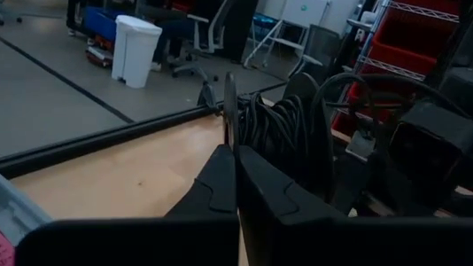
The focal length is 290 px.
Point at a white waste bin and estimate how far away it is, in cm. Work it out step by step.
Location: (136, 51)
Edges: (122, 80), (140, 19)
Apparent size = sqrt((140 - 122)^2 + (80 - 19)^2) = 64 px
Physical size ≈ 62.7 cm
Depth = focal length * physical size / apparent size = 290 * 62.7 / 64 = 284.1 cm
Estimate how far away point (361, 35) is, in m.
2.320
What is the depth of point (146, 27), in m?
2.694
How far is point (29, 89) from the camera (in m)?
2.264
